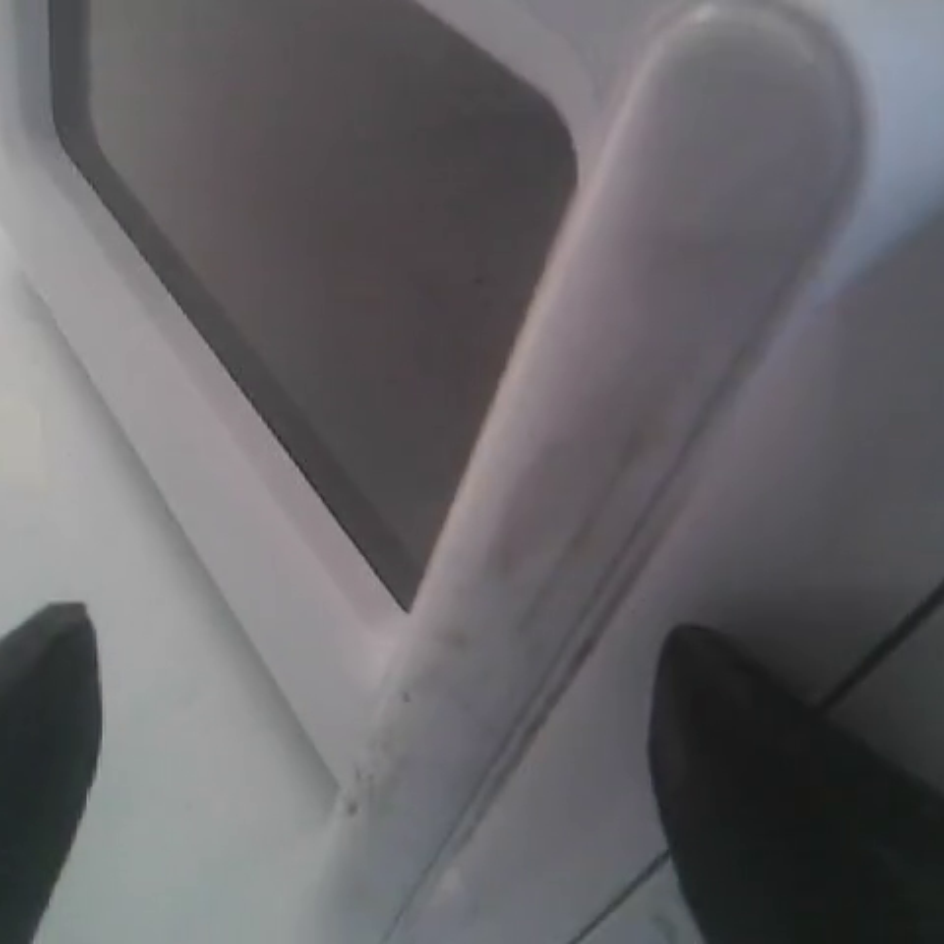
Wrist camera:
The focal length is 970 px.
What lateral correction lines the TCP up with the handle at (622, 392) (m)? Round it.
Right 0.02 m.
